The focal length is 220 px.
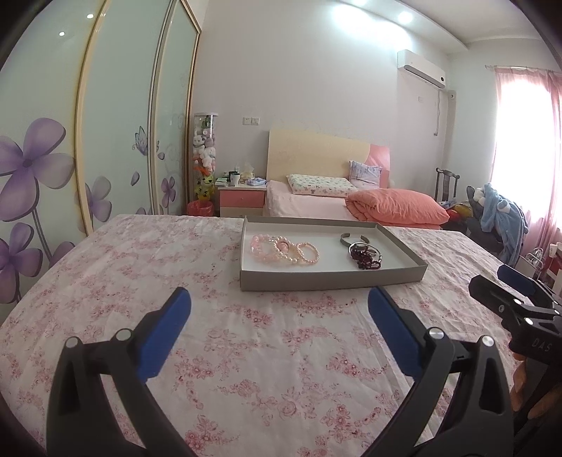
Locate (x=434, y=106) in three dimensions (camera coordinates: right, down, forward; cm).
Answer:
(222.6, -176.7, 212.5)

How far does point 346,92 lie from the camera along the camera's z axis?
2021 millimetres

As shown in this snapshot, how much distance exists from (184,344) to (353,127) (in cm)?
257.6

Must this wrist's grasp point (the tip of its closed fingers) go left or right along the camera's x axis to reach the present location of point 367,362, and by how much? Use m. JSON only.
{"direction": "right", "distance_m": 0.095}

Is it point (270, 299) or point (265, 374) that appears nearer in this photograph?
point (265, 374)

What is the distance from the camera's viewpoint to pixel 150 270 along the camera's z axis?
300 millimetres

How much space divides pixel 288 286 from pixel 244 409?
178 mm

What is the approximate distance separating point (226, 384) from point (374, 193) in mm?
1464

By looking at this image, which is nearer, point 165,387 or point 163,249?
point 165,387

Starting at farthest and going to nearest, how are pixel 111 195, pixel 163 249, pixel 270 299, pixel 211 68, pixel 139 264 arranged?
pixel 211 68 > pixel 111 195 > pixel 163 249 > pixel 139 264 > pixel 270 299

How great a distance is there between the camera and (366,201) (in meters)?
1.384

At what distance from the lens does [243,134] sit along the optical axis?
6.949 feet

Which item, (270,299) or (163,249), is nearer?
(270,299)

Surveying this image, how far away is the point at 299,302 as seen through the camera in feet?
0.913

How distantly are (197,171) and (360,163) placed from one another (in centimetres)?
173.8

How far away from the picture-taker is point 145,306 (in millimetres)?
230

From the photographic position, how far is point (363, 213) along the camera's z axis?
148.6 cm

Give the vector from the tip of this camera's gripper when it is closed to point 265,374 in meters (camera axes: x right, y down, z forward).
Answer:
(-0.014, 0.105, 0.044)

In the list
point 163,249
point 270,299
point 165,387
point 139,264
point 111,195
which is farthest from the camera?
point 111,195

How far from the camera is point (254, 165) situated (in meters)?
2.268

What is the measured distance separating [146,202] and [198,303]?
1.389 metres

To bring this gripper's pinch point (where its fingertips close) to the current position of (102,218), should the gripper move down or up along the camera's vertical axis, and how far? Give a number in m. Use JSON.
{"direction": "up", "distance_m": 0.090}

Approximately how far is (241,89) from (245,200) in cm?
120.7

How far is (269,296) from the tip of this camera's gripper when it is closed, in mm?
164

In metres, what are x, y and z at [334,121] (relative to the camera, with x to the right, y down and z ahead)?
(0.608, -1.210, 2.153)

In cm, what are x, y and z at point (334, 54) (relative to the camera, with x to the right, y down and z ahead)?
(62.8, -201.3, 181.6)

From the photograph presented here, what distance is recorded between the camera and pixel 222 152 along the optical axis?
85.11 inches
